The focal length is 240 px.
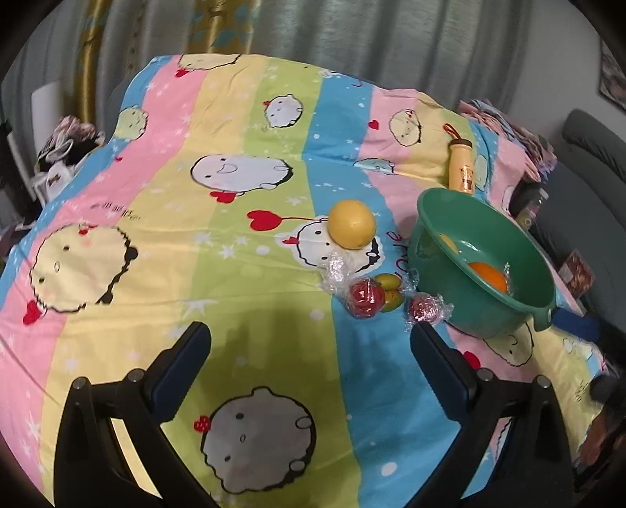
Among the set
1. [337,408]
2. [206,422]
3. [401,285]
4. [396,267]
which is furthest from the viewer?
[396,267]

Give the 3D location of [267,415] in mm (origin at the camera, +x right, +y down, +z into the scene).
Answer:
(-30, 103, 128)

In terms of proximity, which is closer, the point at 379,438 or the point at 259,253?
the point at 379,438

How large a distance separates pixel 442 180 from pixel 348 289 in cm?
51.9

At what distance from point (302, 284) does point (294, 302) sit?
22mm

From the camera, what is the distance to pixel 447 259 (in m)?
0.184

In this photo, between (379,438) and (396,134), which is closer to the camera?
(379,438)

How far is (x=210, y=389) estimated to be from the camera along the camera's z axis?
13.2 cm

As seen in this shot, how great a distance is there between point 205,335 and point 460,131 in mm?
714

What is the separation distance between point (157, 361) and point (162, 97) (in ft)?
1.711

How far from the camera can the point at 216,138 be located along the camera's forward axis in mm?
413

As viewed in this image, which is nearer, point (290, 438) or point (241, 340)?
point (290, 438)

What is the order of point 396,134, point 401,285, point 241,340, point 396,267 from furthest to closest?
point 396,134, point 396,267, point 401,285, point 241,340

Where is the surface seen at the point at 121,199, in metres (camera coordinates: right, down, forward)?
(-0.265, -0.078, 0.244)

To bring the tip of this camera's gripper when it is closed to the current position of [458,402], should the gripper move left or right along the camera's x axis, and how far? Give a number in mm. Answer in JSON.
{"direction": "right", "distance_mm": 49}

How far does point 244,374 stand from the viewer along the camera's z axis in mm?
146

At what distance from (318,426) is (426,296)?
14.5cm

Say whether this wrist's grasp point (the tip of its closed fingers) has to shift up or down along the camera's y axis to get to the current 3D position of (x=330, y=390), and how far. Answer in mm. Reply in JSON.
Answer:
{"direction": "down", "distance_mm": 60}

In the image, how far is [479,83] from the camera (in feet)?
2.631

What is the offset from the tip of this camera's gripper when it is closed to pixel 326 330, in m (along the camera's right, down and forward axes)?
(0.010, 0.025, 0.056)

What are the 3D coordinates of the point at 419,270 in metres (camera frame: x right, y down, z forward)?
(0.107, 0.016, 0.227)

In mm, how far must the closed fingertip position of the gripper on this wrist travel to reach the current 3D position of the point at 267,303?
73

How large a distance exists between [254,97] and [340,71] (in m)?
0.540

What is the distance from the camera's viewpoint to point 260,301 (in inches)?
7.59

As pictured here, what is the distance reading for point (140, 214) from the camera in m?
0.234

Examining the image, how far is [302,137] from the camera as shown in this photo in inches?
17.99

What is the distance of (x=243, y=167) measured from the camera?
0.365m
